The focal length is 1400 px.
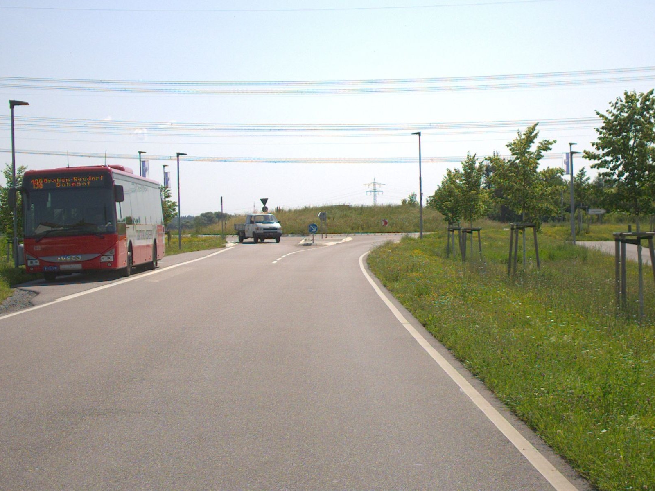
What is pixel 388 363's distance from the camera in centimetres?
1495

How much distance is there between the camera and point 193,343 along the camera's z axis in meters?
17.2

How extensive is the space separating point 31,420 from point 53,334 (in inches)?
322

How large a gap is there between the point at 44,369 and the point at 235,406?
343cm

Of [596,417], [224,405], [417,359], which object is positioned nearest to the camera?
[596,417]

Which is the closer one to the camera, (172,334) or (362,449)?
(362,449)

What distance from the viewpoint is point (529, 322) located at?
18732 mm

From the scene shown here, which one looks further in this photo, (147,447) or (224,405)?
(224,405)

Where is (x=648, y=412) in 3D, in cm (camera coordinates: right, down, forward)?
(211, 109, 923)

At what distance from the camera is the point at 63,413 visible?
1087 cm

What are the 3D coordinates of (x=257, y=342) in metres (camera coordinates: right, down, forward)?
(-0.86, 1.19, 17.39)

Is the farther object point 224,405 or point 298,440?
point 224,405

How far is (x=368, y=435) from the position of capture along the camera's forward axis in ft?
32.7

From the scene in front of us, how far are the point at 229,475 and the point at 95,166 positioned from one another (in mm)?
29479

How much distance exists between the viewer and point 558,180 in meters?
37.6

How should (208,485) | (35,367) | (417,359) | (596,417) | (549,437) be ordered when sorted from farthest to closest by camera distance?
(417,359) > (35,367) > (549,437) > (596,417) > (208,485)

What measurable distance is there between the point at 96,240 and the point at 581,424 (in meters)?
28.2

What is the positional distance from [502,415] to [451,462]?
7.39ft

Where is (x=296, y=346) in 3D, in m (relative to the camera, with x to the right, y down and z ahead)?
(-0.37, 1.21, 16.81)

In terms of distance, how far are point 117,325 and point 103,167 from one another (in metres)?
17.5

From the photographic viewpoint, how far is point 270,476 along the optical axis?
27.4 feet

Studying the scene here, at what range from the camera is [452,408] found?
37.2 ft

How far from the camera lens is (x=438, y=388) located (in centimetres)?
1282
